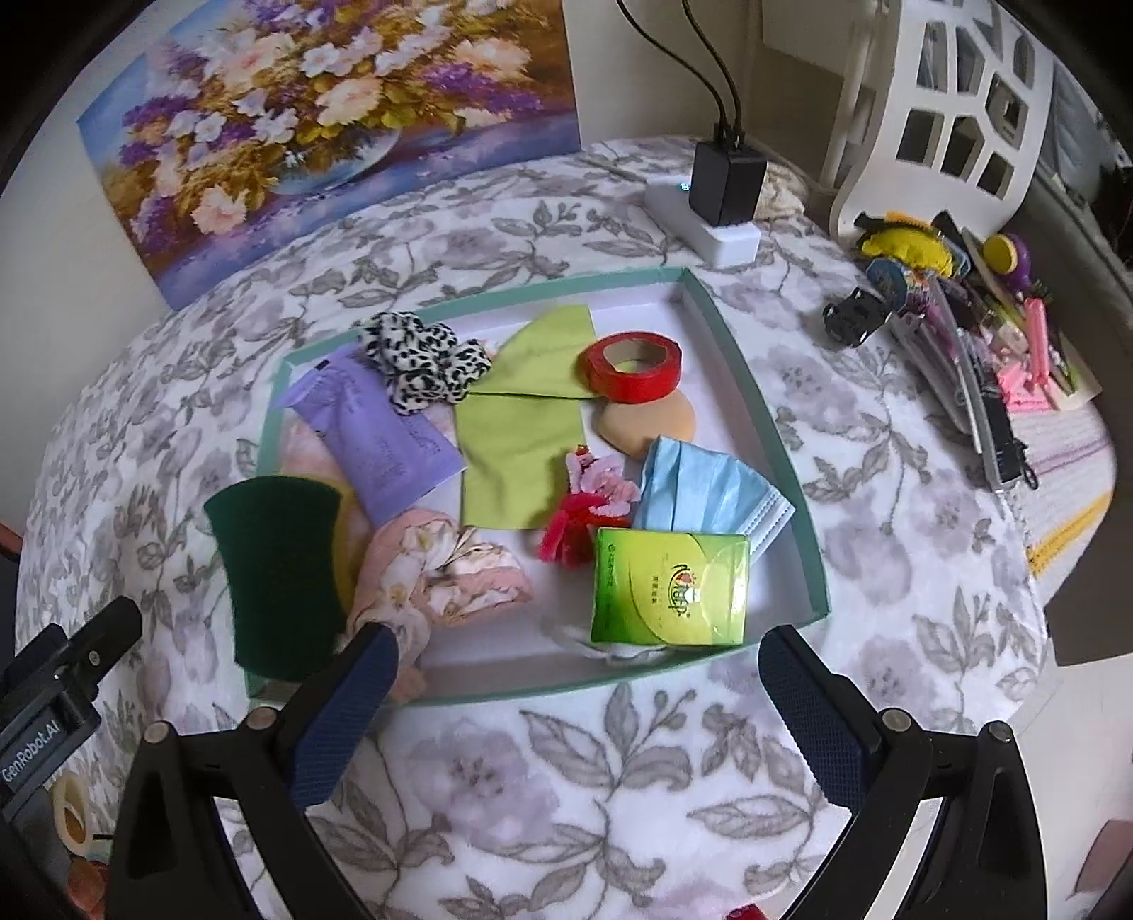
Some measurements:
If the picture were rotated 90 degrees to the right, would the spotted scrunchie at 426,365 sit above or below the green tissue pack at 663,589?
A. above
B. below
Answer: A
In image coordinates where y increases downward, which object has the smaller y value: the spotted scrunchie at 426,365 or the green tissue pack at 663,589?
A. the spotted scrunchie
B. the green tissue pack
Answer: A
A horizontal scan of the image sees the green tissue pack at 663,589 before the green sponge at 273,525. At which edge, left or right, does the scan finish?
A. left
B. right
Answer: A
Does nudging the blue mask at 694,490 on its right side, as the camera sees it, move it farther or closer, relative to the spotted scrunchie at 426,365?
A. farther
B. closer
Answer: B
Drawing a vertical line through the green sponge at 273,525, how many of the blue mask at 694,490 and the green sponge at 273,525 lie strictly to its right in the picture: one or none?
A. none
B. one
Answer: B
